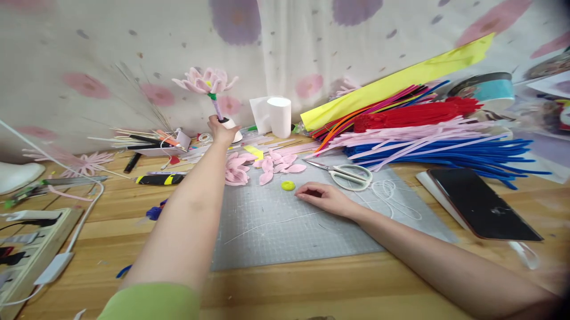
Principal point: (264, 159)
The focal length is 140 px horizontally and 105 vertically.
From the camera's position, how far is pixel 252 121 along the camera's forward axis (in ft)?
1.639

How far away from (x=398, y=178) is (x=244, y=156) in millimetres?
395

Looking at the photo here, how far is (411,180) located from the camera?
33.1cm

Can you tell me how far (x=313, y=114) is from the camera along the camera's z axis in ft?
1.389

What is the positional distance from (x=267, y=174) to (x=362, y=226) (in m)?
0.235

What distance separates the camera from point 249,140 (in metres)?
0.474

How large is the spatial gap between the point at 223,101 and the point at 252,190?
34.6 cm

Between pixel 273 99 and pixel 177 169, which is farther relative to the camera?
pixel 177 169

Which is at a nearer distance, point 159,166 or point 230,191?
point 230,191

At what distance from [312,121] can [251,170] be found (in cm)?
26.6

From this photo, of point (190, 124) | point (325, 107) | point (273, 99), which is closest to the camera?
point (273, 99)

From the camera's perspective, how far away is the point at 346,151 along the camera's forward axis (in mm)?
383

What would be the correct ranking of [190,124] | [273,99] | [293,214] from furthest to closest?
1. [190,124]
2. [273,99]
3. [293,214]

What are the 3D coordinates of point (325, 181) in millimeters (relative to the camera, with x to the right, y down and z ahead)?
(153, 73, 352)

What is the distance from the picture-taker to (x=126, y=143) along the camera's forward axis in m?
0.456

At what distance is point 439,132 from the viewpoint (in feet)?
1.053

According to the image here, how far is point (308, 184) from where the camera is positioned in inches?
11.79

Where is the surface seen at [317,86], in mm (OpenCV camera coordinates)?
(144, -267, 387)

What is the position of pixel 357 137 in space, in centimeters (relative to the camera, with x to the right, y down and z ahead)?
(22.2, -7.1, 33.6)

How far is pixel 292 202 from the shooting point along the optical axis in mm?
328

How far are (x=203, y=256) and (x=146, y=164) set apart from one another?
48.7 centimetres

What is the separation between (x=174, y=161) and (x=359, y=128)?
56.5 centimetres
